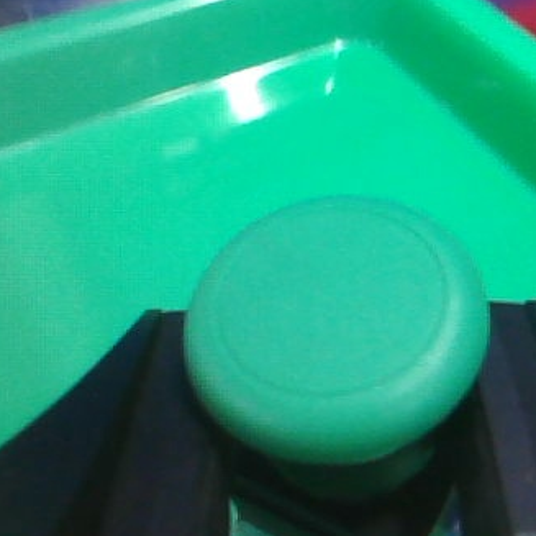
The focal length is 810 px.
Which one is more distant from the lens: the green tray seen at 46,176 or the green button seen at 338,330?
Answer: the green tray
